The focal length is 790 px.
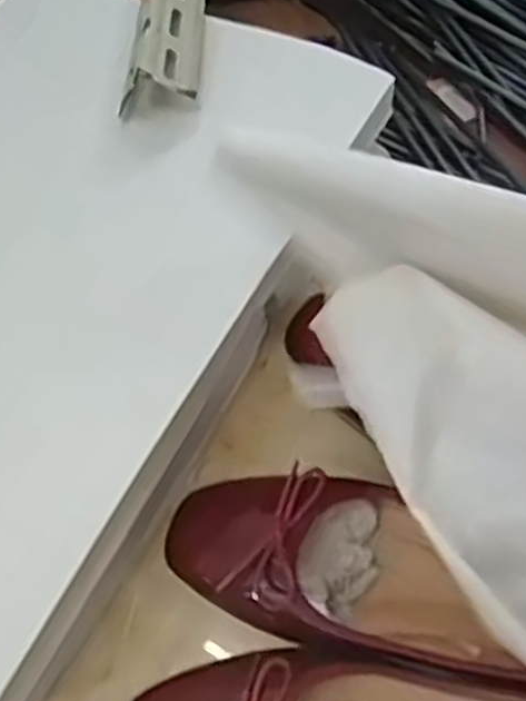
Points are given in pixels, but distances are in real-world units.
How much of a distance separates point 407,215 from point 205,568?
21.3 cm

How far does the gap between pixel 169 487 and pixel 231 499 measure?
4.3 cm

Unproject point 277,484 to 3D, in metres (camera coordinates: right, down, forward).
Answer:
(0.008, 0.067, 0.408)

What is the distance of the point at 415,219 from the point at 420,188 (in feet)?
0.04

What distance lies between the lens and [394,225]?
276 mm

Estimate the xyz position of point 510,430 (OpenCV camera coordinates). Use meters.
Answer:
(0.081, 0.026, 0.256)

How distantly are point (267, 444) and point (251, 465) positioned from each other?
0.047 ft

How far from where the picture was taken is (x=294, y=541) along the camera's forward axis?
372mm

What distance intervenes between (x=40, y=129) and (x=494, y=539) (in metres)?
0.40

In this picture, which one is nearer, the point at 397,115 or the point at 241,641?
the point at 241,641

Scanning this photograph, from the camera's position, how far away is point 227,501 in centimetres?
41.0

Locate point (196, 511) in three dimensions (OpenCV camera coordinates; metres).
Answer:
(-0.033, 0.081, 0.411)

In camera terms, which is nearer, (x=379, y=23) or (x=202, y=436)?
(x=202, y=436)

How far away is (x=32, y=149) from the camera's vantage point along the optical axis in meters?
0.52

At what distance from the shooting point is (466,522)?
9.92 inches

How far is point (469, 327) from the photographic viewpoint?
26.9 centimetres

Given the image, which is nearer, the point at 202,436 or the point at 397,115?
the point at 202,436

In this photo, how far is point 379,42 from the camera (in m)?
0.58

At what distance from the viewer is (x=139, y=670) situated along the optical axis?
1.338 ft

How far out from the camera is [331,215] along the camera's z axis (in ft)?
0.94

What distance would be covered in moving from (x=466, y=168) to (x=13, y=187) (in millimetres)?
296
